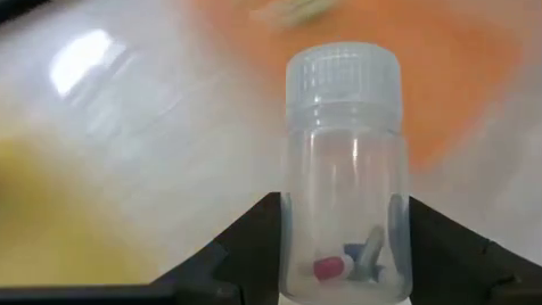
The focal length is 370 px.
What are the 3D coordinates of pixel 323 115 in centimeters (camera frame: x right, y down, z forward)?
(1.3, -0.9, 9.0)

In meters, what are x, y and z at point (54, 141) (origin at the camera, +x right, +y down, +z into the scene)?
(-0.146, -0.007, 0.264)

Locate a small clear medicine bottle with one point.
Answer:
(345, 175)

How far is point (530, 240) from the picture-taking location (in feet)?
0.791

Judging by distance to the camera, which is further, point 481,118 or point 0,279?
point 481,118

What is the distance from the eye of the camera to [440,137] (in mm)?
281

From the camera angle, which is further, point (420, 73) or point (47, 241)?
point (420, 73)

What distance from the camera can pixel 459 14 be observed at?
0.354 metres

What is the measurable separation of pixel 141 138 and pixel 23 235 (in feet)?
0.290

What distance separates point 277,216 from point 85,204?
19.1cm

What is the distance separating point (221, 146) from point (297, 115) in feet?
0.589

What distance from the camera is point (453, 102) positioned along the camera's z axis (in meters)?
0.299

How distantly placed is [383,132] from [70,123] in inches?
9.76

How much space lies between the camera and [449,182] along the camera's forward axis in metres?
0.262

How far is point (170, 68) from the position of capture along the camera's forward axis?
0.995ft

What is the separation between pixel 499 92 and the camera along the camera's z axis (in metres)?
0.306

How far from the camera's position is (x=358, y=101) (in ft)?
0.293

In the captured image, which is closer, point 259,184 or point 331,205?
point 331,205
